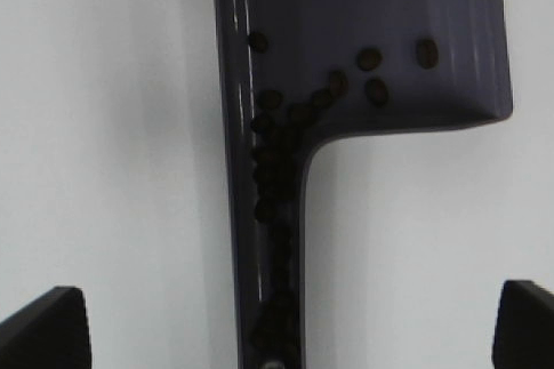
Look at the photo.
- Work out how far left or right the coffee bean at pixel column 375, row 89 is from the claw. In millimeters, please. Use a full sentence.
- To line the gripper up with the coffee bean at pixel column 375, row 89, it needs to move 35 millimeters to the right.
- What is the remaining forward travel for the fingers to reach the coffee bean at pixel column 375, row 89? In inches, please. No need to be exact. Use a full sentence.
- Measured along the approach axis, the fingertips are short of the coffee bean at pixel column 375, row 89 by 5 inches.
